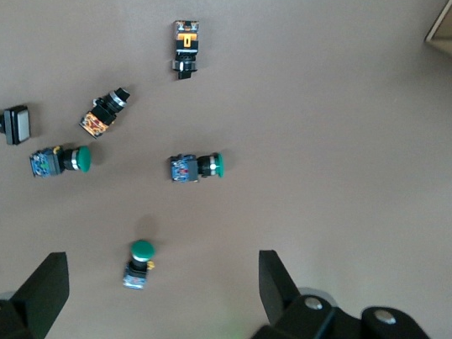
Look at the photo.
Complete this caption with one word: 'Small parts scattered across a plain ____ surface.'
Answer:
Grey
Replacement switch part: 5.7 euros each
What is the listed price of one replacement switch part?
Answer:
One replacement switch part is listed at 5.7 euros.
To reach the green push-button near (140, 262), how far do I go left or right, up or down, forward or back? Reply in plain English.
Answer:
58 millimetres to the left, 182 millimetres down and 343 millimetres forward to reach the green push-button near (140, 262).
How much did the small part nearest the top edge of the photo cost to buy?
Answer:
I can't tell its price from a photo.
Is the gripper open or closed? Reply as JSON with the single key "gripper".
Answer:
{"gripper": "open"}
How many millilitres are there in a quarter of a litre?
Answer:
250 millilitres
